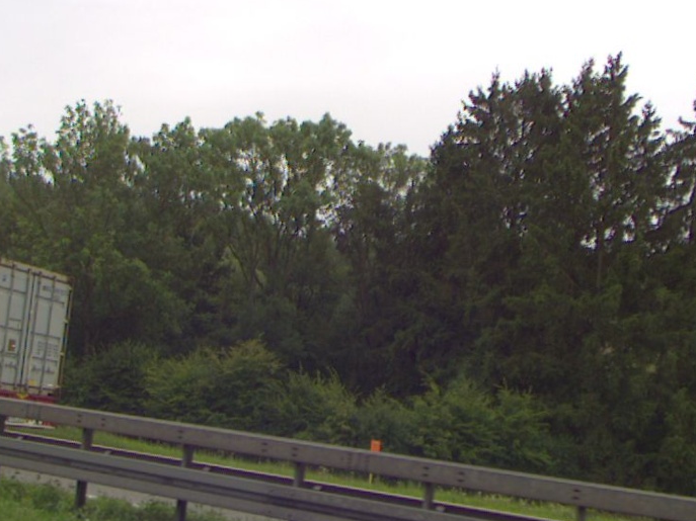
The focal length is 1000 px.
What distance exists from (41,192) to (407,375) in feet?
72.2

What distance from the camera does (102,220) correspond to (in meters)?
50.7

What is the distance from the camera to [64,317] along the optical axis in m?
20.5

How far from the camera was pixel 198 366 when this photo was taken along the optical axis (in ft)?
146

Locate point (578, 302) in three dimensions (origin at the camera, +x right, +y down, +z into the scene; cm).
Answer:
(977, 181, 4372)

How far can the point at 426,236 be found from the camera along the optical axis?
5635cm

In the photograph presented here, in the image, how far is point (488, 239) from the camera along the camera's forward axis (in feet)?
168

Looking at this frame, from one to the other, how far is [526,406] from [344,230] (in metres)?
23.8

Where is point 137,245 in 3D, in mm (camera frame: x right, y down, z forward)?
(-11014, -778, 52025)

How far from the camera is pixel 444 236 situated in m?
59.0

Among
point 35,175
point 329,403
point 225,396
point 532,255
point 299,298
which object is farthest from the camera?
point 299,298

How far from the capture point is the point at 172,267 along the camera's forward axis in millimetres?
60441

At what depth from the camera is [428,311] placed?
5581 centimetres

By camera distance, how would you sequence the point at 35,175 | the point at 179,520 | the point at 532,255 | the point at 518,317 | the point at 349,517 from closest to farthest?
1. the point at 349,517
2. the point at 179,520
3. the point at 532,255
4. the point at 518,317
5. the point at 35,175

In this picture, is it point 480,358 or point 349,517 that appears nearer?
point 349,517

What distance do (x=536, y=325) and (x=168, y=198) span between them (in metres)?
20.1

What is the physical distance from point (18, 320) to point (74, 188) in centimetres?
3538

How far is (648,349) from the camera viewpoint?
43561mm

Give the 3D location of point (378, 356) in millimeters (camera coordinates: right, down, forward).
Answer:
(1691, 5247, 56665)

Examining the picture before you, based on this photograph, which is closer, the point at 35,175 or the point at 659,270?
the point at 659,270

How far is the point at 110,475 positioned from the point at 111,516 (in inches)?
23.5

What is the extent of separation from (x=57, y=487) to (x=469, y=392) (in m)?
30.6

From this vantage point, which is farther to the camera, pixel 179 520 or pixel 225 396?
pixel 225 396
